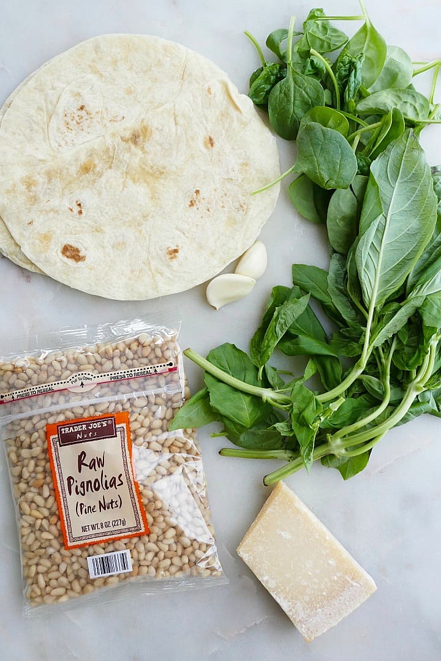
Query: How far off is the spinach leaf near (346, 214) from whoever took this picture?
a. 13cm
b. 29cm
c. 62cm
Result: c. 62cm
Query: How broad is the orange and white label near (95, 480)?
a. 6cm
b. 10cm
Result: a. 6cm
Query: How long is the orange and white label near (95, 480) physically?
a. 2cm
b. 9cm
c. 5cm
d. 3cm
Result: b. 9cm
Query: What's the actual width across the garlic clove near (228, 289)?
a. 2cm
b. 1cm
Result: a. 2cm
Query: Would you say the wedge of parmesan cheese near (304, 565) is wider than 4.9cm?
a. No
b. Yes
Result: b. Yes
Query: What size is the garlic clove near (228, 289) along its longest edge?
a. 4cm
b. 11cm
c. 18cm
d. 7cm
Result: a. 4cm
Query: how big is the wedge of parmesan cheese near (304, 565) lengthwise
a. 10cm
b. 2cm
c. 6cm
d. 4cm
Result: a. 10cm
